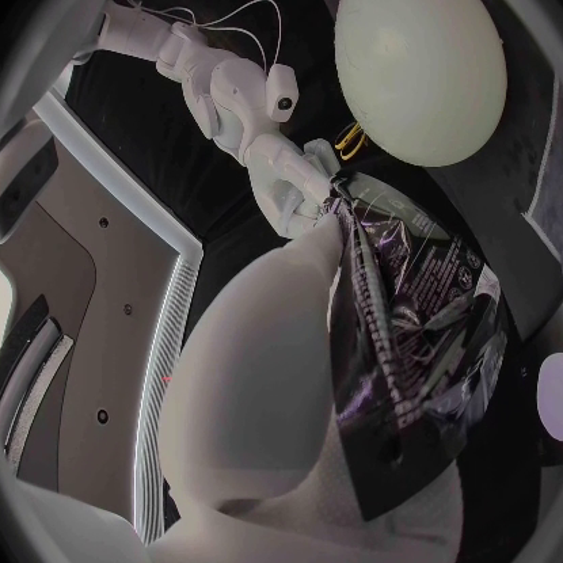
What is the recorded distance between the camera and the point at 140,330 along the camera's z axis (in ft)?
3.631

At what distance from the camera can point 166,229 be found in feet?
4.610

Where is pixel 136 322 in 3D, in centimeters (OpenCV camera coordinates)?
(-105.7, 22.6, 109.5)

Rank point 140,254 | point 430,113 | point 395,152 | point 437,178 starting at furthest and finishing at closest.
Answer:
point 140,254, point 437,178, point 395,152, point 430,113

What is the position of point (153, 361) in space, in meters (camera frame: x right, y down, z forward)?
(-0.941, 0.458, 1.123)

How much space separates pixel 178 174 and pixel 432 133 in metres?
1.588

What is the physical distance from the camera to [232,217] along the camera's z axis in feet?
4.874

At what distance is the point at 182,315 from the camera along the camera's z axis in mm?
1387

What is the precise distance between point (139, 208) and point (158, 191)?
214 millimetres

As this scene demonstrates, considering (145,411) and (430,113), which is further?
(145,411)

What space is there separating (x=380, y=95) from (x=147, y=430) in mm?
1606

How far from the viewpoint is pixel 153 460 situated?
2.854 ft

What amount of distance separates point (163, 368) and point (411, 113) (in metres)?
1.568

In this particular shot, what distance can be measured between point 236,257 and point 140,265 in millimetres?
784

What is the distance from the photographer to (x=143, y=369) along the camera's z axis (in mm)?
1052

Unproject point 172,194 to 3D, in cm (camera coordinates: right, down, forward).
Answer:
(-93.6, -59.7, 137.5)

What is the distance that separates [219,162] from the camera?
118.7 cm

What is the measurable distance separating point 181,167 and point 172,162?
7.4 cm

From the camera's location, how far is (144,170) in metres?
1.182

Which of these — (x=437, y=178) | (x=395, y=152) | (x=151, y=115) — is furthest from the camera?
(x=151, y=115)

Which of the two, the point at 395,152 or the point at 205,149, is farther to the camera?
the point at 205,149

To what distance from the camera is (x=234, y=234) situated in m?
1.421

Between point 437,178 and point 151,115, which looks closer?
point 437,178
